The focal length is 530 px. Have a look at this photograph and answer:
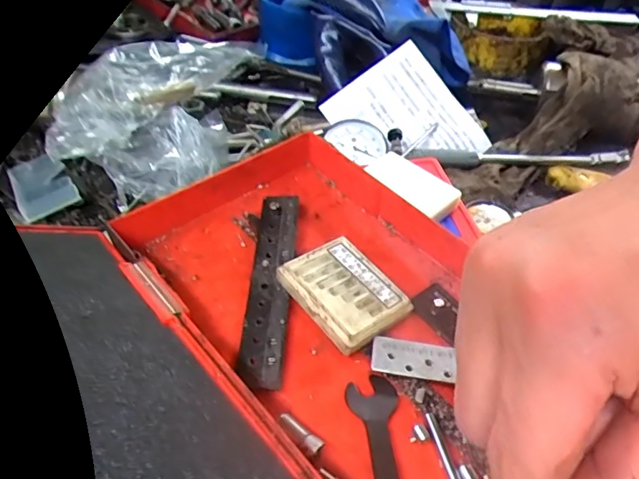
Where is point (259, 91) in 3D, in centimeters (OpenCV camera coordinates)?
(-6.1, -15.1, 54.4)

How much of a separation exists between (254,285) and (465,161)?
0.922 ft

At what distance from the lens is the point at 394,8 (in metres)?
0.532

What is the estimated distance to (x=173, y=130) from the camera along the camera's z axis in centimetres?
44.1

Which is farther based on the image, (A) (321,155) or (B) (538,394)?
(A) (321,155)

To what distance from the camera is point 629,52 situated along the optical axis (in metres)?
0.526

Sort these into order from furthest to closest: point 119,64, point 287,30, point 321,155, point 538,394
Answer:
point 287,30, point 119,64, point 321,155, point 538,394

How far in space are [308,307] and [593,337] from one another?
0.129m

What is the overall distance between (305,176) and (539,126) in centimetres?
27.2

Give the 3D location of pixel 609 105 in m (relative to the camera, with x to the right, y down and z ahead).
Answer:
(0.260, -0.120, 0.477)

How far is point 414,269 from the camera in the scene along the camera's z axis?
0.901 ft

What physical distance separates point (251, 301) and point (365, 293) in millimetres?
54

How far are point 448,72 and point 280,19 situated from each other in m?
0.181

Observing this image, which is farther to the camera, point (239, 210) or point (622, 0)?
point (622, 0)

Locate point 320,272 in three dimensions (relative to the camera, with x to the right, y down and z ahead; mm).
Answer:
(0, 16, 253)

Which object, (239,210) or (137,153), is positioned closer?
(239,210)

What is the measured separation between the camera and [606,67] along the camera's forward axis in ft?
1.575

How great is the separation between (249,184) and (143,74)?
0.201 m

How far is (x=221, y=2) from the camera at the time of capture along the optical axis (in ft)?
2.243

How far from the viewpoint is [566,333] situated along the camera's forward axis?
13.9cm

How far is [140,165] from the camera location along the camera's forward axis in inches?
16.69

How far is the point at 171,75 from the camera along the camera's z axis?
1.503ft

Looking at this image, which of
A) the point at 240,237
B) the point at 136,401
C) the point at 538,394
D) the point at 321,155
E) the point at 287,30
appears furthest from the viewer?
the point at 287,30
